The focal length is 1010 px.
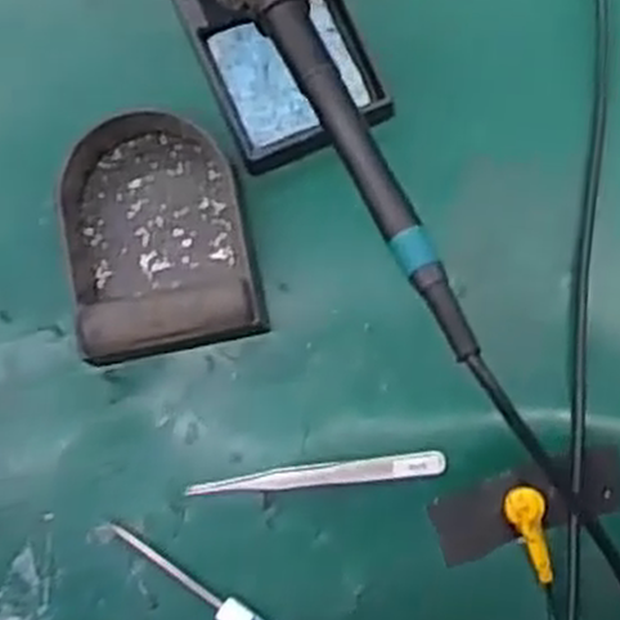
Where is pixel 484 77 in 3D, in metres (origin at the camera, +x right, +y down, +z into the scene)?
(0.087, -0.116, 0.492)

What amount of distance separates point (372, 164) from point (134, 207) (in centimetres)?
13.8

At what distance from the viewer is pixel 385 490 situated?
0.43 m

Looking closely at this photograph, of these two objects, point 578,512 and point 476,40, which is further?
point 476,40

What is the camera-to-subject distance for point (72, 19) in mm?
462

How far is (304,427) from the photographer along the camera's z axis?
43.8 centimetres

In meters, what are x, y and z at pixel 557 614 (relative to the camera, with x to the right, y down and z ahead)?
(0.104, 0.128, 0.423)

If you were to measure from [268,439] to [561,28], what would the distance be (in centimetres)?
23.5

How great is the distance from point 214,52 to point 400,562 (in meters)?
0.23

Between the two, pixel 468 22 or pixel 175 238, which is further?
pixel 468 22

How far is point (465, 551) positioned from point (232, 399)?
11.9cm

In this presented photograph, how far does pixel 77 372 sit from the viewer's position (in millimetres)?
443

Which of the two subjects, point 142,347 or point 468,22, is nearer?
point 142,347

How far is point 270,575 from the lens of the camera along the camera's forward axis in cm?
43.4

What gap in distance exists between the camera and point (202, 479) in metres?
0.44

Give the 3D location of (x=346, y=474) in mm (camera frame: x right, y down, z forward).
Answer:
(16, 69, 426)

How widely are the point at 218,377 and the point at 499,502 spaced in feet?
0.43

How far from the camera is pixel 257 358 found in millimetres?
444

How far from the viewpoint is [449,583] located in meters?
0.43

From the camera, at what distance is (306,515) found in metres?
0.43

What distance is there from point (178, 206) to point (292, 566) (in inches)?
6.37
